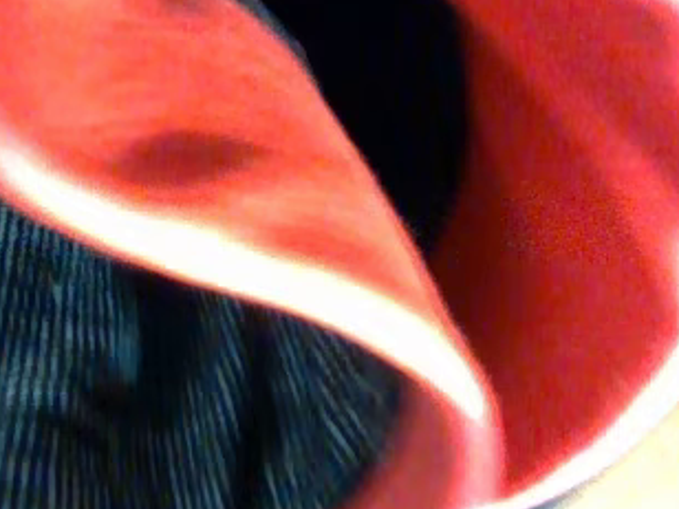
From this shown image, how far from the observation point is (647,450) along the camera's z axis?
0.17 meters

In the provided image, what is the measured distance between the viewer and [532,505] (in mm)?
151

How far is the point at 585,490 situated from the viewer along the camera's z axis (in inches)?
6.28

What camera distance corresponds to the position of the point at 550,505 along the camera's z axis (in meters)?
0.15
